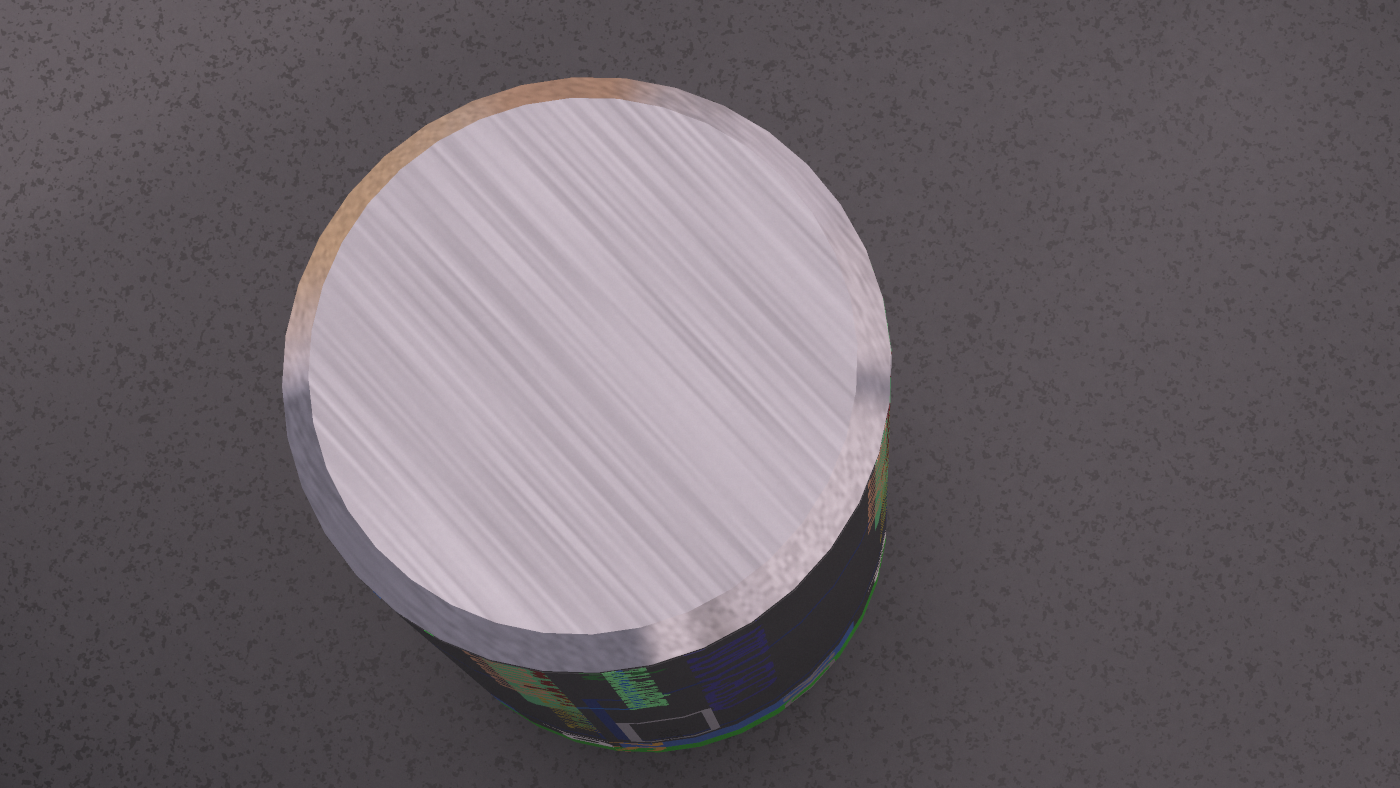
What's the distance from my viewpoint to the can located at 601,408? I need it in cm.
approximately 33.5cm

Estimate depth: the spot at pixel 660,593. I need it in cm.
approximately 33.0cm

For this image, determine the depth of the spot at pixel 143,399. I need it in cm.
approximately 45.3cm

